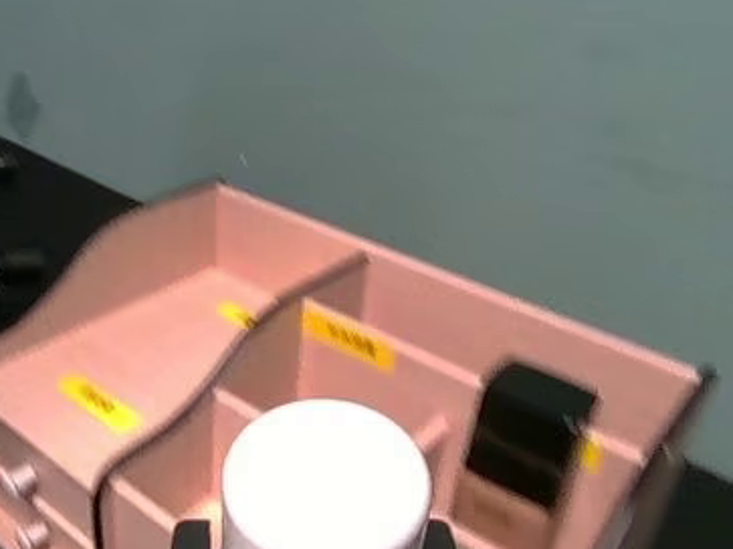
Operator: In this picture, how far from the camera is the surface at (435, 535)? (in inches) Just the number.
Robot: 6.1
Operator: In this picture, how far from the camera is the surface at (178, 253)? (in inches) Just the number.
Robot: 17.6
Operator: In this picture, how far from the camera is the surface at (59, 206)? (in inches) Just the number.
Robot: 28.8
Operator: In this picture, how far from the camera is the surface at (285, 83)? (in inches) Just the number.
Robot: 24.2
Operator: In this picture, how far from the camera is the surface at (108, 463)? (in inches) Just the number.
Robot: 12.5
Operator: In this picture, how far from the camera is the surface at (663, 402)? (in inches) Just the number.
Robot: 13.4
